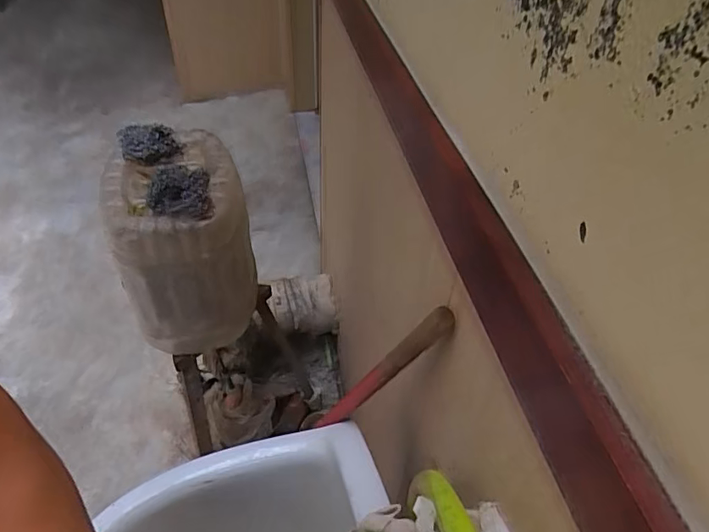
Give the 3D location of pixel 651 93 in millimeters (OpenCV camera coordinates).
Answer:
(118, -68, 210)

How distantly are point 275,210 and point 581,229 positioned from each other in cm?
148.0

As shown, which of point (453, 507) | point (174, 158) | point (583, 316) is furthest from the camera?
point (174, 158)

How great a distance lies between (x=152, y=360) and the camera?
1271mm

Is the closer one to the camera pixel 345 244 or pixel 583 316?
pixel 583 316

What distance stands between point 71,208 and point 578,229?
1.702m

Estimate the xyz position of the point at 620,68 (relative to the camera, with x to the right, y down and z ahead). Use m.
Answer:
(0.114, -0.085, 0.226)

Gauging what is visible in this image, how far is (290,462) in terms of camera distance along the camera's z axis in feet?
2.141

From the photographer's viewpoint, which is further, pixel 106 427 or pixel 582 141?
pixel 106 427

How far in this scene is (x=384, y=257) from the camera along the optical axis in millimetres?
1787

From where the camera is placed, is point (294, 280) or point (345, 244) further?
point (345, 244)

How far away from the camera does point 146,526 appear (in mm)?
602

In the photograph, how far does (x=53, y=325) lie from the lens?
1497 millimetres

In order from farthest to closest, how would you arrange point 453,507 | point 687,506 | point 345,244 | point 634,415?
point 345,244, point 453,507, point 634,415, point 687,506

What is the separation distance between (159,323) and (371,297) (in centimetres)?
119.0

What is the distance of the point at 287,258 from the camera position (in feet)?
5.075

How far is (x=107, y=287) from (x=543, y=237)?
1423 millimetres

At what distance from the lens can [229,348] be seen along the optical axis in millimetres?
1140

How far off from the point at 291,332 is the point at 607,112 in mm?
1048

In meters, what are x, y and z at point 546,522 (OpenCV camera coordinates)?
(0.112, 0.150, 0.307)

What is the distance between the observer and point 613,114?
23.6 centimetres

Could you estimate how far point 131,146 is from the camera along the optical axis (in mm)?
672
